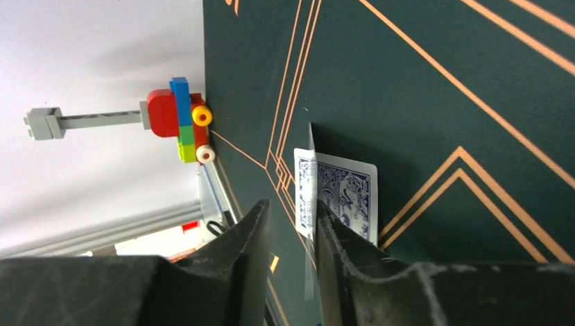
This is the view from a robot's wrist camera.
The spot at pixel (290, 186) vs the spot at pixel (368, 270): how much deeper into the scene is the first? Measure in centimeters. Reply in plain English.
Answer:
Around 17.8 centimetres, I think.
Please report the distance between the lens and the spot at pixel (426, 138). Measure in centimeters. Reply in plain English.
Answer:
Around 11.5 centimetres.
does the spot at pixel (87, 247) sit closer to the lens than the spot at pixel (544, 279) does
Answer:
No
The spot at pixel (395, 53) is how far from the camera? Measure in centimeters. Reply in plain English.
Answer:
12.0 centimetres from the camera.
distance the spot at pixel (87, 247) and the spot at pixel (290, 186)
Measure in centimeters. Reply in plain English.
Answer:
About 65.3 centimetres, straight-line.
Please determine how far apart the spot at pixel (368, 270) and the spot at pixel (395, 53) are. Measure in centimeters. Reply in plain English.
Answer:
9.0 centimetres
